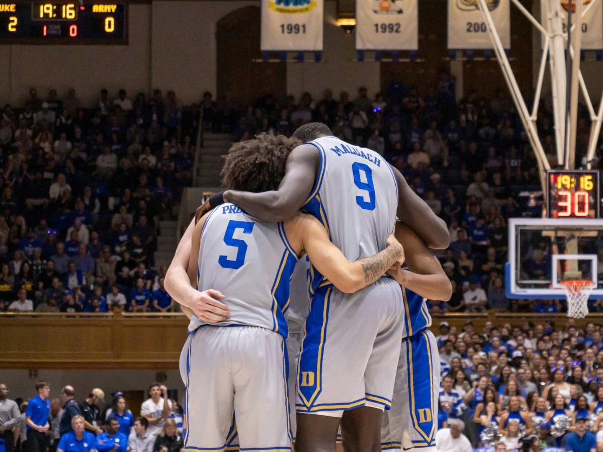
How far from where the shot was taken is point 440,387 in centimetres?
1372

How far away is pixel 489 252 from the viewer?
1897cm

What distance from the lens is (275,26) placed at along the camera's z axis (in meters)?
16.8

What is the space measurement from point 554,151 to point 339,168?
60.6 feet

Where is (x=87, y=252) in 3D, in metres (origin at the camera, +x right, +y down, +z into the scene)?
(-4.16, 0.52, 18.88)

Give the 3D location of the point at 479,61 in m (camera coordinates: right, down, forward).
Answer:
(4.59, -4.26, 25.14)

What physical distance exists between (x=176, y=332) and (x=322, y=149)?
1393cm

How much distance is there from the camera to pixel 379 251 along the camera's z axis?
4.63 meters

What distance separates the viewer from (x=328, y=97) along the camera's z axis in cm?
2334

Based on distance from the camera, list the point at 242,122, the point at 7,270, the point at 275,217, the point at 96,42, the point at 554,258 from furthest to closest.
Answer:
the point at 242,122, the point at 7,270, the point at 96,42, the point at 554,258, the point at 275,217

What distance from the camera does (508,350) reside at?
1556cm

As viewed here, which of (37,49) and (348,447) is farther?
(37,49)

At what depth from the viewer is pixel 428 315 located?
5.02 m

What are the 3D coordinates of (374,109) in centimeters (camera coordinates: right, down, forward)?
(176, -280, 2323)

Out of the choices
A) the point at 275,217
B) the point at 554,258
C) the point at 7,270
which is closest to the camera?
the point at 275,217

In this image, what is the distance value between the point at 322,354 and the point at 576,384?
10.1 meters

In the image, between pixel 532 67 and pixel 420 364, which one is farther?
pixel 532 67

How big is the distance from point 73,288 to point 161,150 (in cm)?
515

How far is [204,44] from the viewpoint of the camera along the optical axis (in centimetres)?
2502

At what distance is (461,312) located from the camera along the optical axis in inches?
721

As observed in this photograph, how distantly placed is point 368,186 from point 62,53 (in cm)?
2155

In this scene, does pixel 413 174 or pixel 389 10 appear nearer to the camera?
pixel 389 10

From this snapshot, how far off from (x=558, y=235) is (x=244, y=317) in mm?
8634
